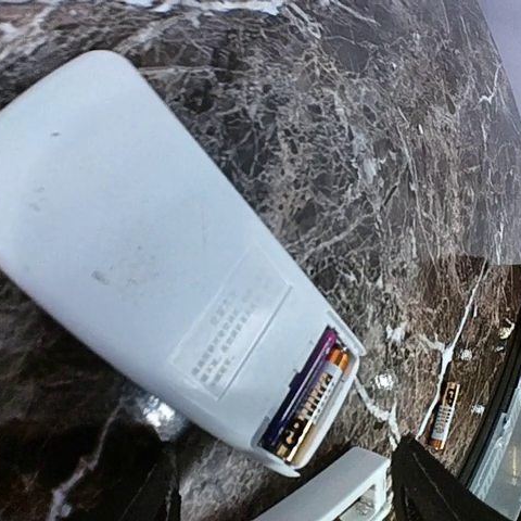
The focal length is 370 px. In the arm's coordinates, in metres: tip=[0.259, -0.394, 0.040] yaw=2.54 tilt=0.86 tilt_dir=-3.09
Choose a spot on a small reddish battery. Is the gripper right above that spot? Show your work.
Small reddish battery: at (445, 413)
Spot straight below the gripper: (263, 448)
Error right in the image ≈ 0.150 m
Error up in the image ≈ -0.034 m, after correcting for the viewing angle (in raw pixels, the point is above the landing spot)
Image right, in the arm's axes = (cos(yaw), sin(yaw)) = (cos(2.54), sin(2.54)) = (-0.824, 0.566)
Image up, in the arm's axes = (-sin(yaw), cos(yaw)) = (-0.566, -0.824)
Move = error right × image right + error up × image up = 0.150 × (-0.824, 0.566) + (-0.034) × (-0.566, -0.824) = (-0.104, 0.113) m
New position = tip + move = (0.259, -0.394) + (-0.104, 0.113) = (0.155, -0.281) m
Length of the move = √((-0.104)² + 0.113²) = 0.154 m
Lined up (within 0.02 m)? 0.154 ≥ 0.02, so no
